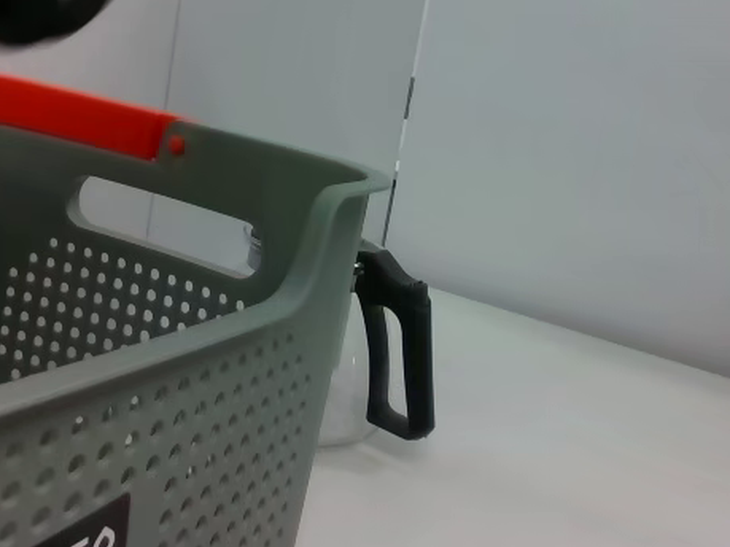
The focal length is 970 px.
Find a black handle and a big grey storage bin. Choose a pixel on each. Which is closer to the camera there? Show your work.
Black handle: pixel (385, 285), depth: about 55.4 cm
Big grey storage bin: pixel (73, 387), depth: about 22.4 cm
Compare the depths: 22.4 < 55.4
Closer: big grey storage bin
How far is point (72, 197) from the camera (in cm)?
47.4
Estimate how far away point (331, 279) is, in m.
0.345
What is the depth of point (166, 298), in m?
0.454
